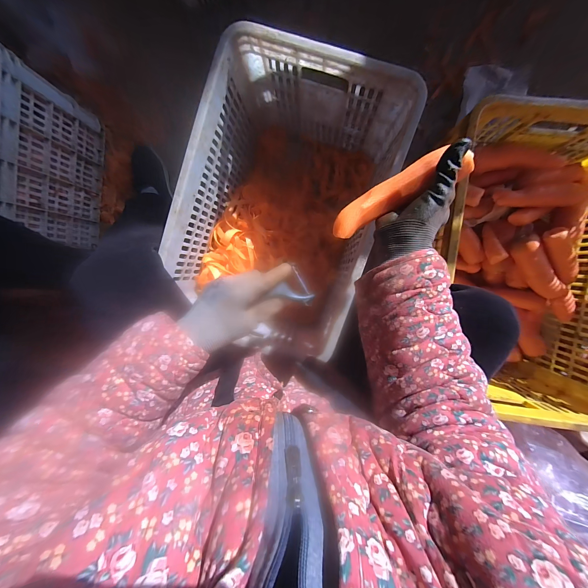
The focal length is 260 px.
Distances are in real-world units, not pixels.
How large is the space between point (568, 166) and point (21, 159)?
1.13 meters

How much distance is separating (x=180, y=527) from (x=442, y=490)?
6.28 inches

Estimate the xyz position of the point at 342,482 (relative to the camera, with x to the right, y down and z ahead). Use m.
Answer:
(0.032, 0.123, 0.168)

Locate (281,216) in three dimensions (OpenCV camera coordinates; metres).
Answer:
(-0.034, -0.200, 0.665)

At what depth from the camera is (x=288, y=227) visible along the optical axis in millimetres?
668

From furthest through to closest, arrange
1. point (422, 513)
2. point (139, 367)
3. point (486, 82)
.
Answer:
point (486, 82), point (139, 367), point (422, 513)

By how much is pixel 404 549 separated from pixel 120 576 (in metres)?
0.15

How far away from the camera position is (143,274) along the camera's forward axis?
1.479 ft

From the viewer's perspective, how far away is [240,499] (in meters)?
0.15

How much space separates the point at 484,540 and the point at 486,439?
115mm

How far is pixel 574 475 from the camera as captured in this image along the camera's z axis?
0.50 meters

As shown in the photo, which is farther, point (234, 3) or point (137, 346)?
point (234, 3)

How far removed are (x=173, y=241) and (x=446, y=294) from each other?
0.45m

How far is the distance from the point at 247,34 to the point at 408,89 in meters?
0.28

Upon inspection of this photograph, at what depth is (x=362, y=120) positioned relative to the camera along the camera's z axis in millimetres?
548

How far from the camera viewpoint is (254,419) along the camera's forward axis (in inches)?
8.07

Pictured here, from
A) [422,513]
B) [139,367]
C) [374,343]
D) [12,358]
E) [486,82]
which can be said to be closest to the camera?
[422,513]

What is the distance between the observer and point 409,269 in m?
0.26

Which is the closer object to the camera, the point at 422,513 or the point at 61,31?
the point at 422,513

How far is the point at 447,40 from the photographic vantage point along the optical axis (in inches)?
24.42

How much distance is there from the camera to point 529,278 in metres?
0.56

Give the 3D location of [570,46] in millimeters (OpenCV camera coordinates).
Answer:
(699, -626, 649)

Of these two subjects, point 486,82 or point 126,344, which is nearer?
point 126,344
